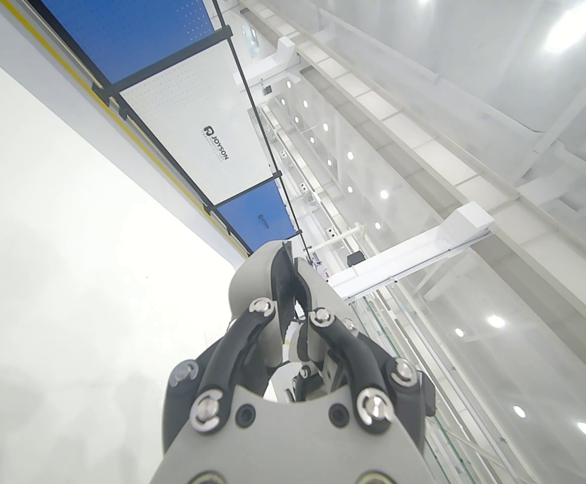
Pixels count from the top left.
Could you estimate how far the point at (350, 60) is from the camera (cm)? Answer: 484.9 centimetres.
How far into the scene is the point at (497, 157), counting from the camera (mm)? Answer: 2928 millimetres.
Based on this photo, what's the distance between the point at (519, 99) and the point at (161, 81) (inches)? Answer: 141.6 inches.
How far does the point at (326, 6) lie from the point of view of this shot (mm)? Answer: 4787 millimetres.
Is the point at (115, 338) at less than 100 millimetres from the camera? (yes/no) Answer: No.
